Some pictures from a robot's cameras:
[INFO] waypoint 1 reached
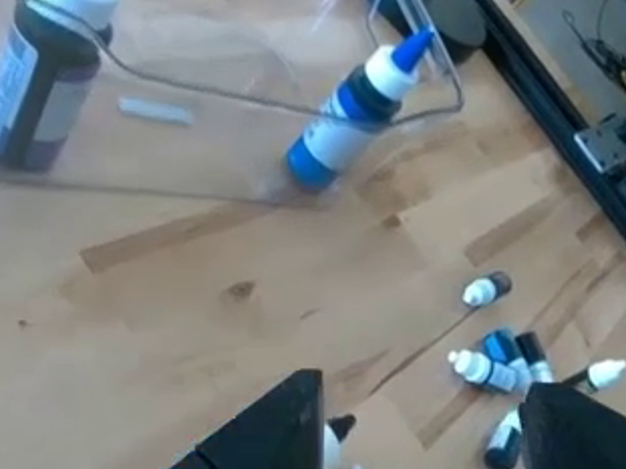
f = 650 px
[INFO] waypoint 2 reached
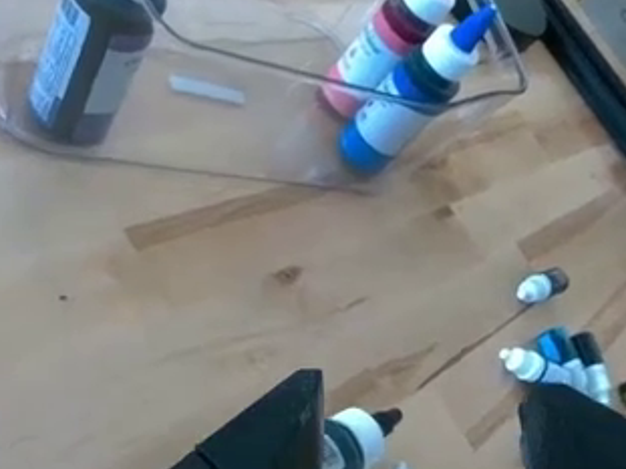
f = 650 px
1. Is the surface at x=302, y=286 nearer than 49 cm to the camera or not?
yes
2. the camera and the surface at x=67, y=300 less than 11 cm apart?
no
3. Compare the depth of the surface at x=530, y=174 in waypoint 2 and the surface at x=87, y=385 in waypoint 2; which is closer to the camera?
surface at x=87, y=385 in waypoint 2
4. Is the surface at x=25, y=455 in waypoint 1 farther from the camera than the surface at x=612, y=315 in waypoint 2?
no
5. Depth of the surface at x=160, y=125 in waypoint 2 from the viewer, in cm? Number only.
35
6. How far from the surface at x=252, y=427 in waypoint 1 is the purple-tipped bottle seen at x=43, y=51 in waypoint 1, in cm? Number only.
24
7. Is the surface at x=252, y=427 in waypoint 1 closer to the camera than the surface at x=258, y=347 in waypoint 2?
yes
